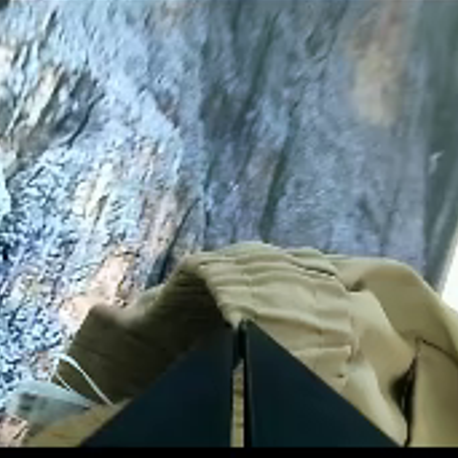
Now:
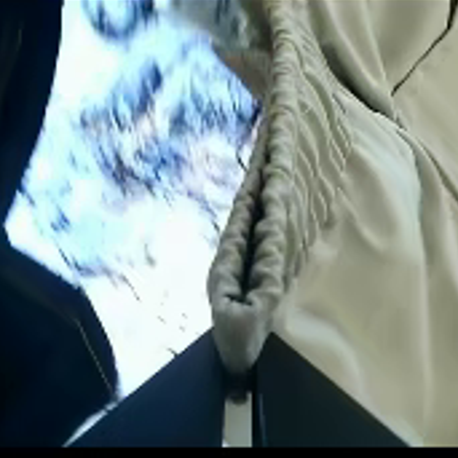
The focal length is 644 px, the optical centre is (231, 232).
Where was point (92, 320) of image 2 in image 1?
out of view
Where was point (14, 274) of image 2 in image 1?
out of view
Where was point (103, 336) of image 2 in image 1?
out of view
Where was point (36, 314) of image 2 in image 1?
out of view
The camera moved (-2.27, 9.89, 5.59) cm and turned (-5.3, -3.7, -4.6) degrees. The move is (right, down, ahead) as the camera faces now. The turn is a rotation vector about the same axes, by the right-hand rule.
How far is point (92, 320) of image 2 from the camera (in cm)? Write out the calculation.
Match in image 1: out of view, so can't triangulate
Estimated depth ≈ 30.3 cm
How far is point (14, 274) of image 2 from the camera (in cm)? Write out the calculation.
Match in image 1: out of view, so can't triangulate
Estimated depth ≈ 28.9 cm
